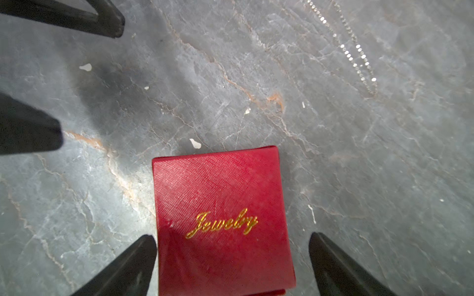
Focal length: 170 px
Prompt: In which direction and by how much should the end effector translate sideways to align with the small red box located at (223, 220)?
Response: left: 0.6 cm

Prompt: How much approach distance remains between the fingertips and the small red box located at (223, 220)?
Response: 1.2 cm

